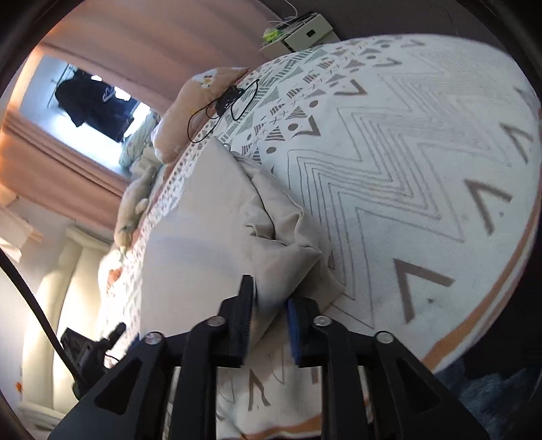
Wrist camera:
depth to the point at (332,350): 6.3 centimetres.
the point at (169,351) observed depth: 6.6 centimetres.
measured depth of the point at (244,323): 8.2 centimetres.
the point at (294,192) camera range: 22.1 centimetres.
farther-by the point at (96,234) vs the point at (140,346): 126.7 centimetres.
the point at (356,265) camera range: 14.5 centimetres.
